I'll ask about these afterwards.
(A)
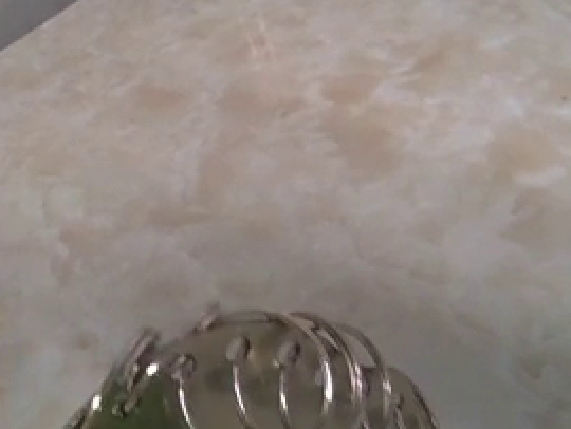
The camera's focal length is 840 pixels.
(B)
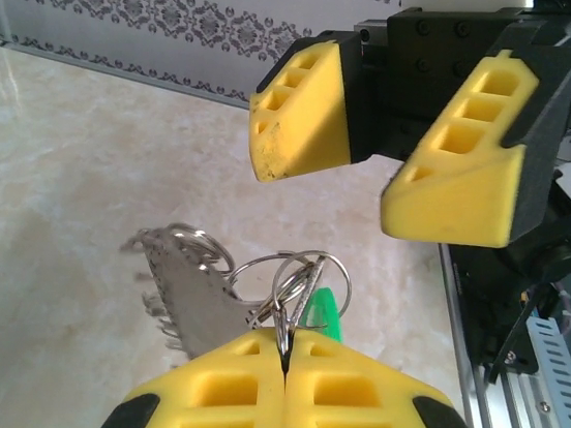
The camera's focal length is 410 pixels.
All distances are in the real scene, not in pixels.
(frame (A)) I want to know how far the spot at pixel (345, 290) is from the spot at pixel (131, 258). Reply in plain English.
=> The spot at pixel (131, 258) lies at a distance from the spot at pixel (345, 290) of about 13.4cm.
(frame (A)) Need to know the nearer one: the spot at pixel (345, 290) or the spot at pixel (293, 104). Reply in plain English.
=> The nearer to the camera, of the spot at pixel (345, 290) and the spot at pixel (293, 104), is the spot at pixel (345, 290).
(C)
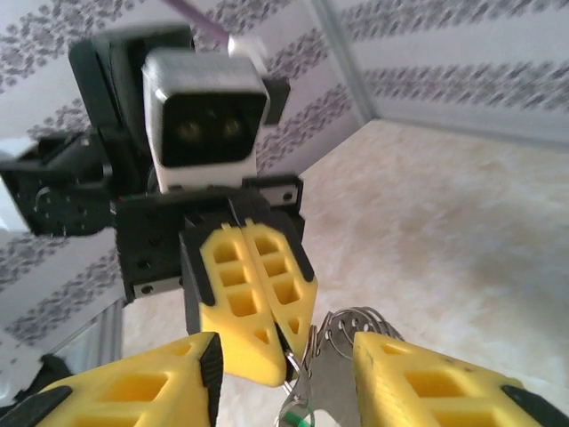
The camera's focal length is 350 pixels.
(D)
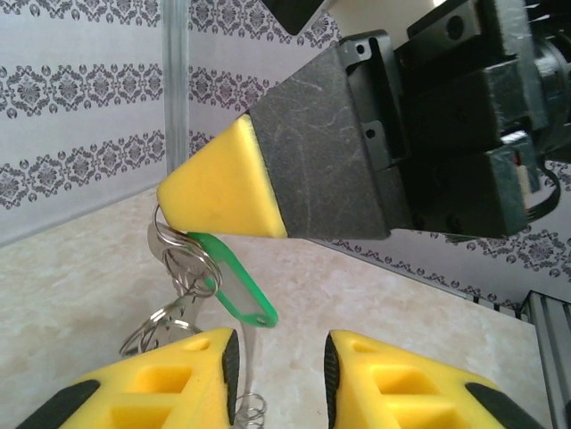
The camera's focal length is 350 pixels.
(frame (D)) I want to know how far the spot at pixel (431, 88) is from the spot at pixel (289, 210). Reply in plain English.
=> The spot at pixel (431, 88) and the spot at pixel (289, 210) are 5.8cm apart.
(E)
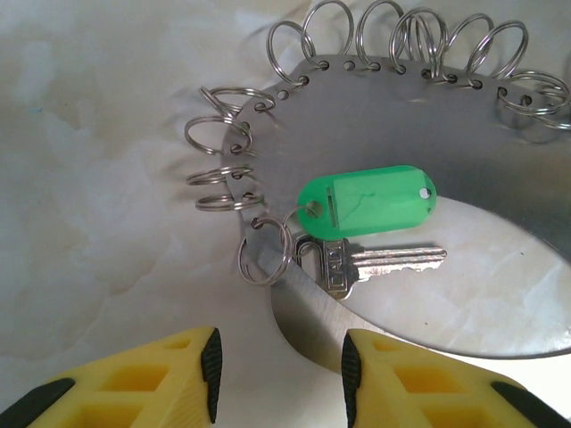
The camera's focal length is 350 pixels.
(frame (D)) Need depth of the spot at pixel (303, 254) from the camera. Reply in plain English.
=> The spot at pixel (303, 254) is at a depth of 58.2cm.
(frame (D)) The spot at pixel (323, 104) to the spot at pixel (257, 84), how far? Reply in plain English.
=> Straight-line distance, the spot at pixel (323, 104) to the spot at pixel (257, 84): 60.6cm.
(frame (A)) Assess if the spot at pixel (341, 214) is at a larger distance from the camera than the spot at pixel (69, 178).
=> no
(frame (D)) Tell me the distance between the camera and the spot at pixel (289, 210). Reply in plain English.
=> From where the picture was taken, the spot at pixel (289, 210) is about 9.6cm away.
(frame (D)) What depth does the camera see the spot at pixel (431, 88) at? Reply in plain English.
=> The spot at pixel (431, 88) sits 10.6cm from the camera.
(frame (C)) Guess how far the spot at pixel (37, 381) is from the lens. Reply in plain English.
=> The estimated depth of the spot at pixel (37, 381) from the camera is 45.1cm.
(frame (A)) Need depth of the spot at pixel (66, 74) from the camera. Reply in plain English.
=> The distance from the camera to the spot at pixel (66, 74) comes out to 67.4cm.
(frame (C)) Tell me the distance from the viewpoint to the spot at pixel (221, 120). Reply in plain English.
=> From the lens, the spot at pixel (221, 120) is about 13.9cm away.
